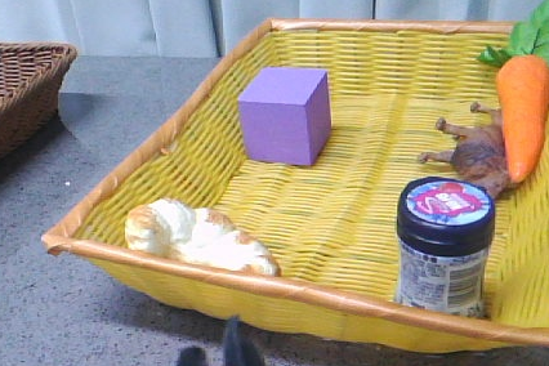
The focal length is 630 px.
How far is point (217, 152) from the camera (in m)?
0.535
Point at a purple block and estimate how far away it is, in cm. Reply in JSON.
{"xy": [286, 115], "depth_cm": 50.9}
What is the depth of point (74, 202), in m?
0.543
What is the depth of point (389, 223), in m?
0.457
